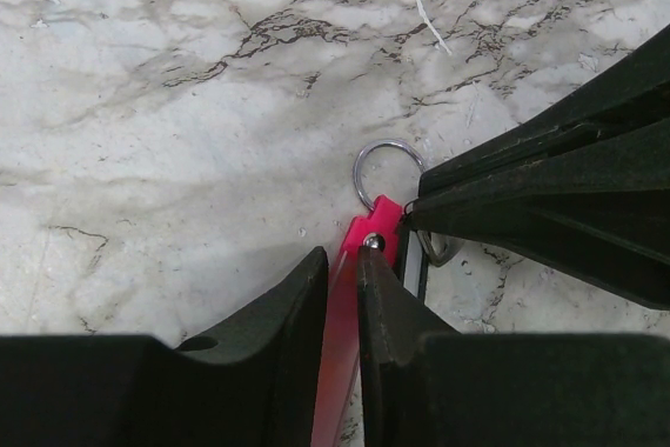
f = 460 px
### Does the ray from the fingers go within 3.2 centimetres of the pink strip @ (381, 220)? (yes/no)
yes

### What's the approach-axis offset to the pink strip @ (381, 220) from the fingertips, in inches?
0.5 inches

